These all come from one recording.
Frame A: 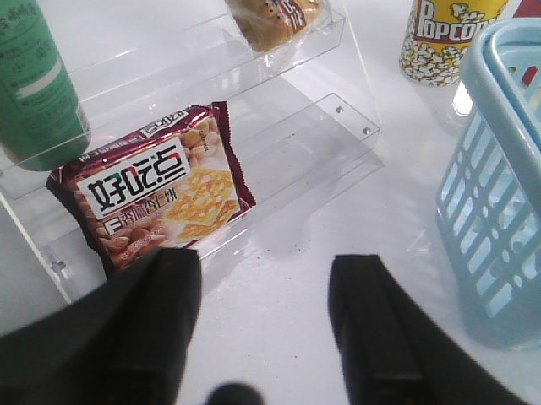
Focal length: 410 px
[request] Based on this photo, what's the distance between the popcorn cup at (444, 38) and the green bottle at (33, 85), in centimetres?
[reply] 43.9cm
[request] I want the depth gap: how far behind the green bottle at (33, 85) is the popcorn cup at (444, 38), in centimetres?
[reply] 22.8cm
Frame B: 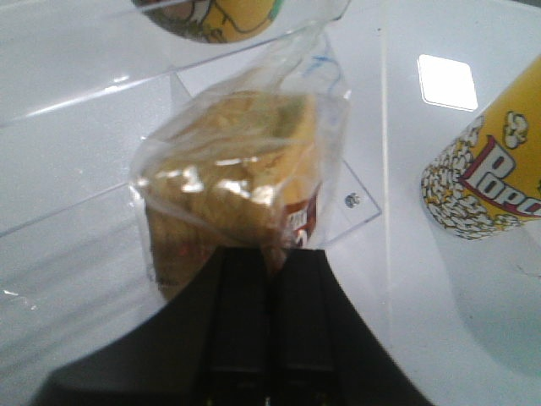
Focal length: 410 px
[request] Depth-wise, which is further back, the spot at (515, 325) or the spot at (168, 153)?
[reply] the spot at (515, 325)
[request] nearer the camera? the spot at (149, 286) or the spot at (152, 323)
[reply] the spot at (152, 323)
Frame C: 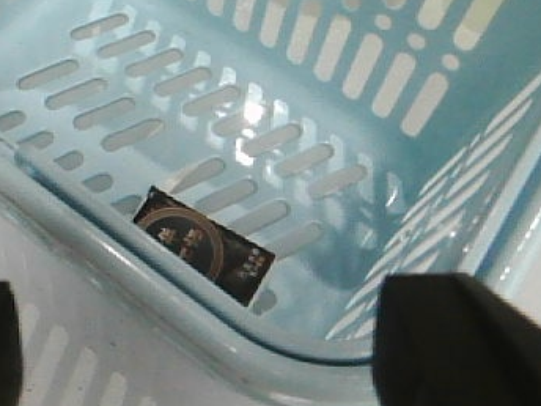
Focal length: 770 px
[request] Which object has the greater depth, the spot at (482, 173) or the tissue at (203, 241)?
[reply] the tissue at (203, 241)
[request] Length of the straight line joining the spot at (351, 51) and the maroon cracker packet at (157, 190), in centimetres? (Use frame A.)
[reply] 40.1cm
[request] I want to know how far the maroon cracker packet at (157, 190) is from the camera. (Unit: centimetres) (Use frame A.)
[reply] 32.5cm
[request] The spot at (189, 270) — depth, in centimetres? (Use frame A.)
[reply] 10.6cm
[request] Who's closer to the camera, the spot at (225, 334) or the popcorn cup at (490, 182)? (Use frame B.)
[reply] the spot at (225, 334)
